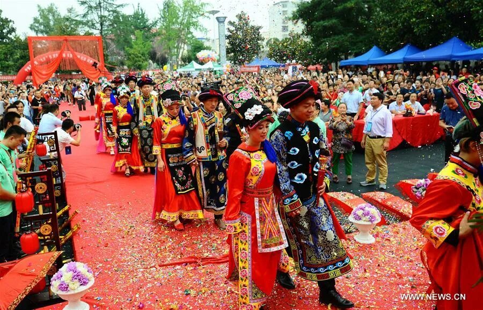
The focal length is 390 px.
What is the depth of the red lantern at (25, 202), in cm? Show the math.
Edge pixels: (24, 191), (24, 213)
True span ~ 21.5 cm
Apparent span = 213 - 191 = 22 px
Distance = focal length * true span / apparent span = 390 * 21.5 / 22 = 381.1 cm
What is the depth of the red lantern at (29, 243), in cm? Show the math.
Edge pixels: (29, 231), (29, 254)
True span ~ 21.6 cm
Apparent span = 254 - 231 = 23 px
Distance = focal length * true span / apparent span = 390 * 21.6 / 23 = 366.3 cm
